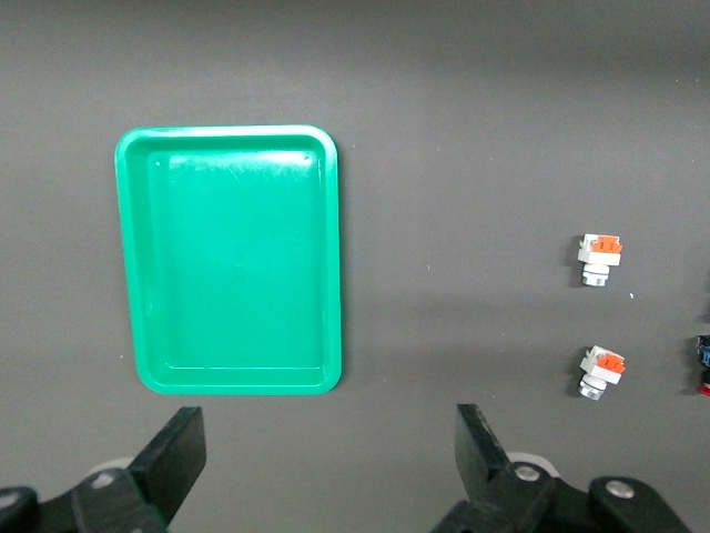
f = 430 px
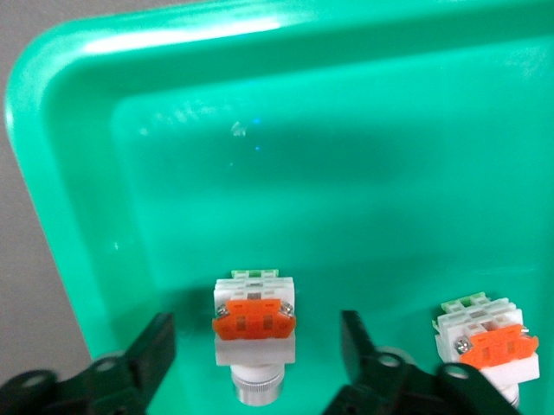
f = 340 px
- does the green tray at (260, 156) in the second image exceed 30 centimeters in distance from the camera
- No
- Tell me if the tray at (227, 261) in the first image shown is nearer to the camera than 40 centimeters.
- No
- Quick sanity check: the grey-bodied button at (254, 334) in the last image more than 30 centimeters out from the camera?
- No
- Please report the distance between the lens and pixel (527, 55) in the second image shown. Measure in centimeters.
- 14.5 centimeters
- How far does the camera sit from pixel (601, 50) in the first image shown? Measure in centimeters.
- 49.7 centimeters
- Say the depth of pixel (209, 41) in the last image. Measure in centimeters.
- 11.9 centimeters
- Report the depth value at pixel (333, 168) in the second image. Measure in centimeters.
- 15.7 centimeters
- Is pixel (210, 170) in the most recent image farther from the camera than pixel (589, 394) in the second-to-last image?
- No
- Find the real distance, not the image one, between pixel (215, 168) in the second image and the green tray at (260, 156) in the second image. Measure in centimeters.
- 2.1 centimeters
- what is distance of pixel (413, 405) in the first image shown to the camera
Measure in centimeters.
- 57.9 centimeters
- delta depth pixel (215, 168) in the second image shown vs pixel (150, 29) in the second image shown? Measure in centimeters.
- 4.2 centimeters
